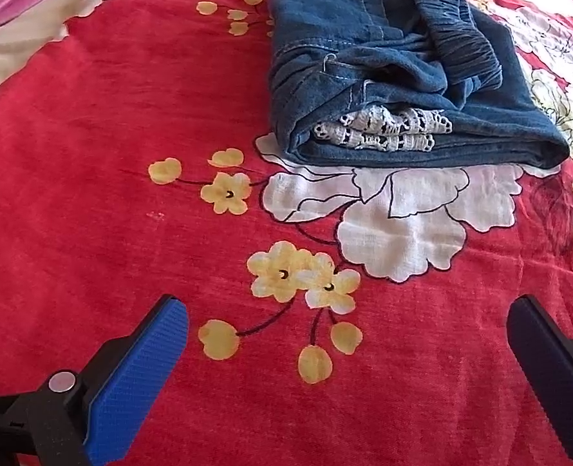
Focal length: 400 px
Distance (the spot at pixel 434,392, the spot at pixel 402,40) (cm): 18.1
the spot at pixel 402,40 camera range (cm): 19.5
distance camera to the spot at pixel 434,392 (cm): 14.5
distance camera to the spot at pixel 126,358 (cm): 8.4
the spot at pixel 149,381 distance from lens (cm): 9.3
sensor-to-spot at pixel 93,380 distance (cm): 7.6
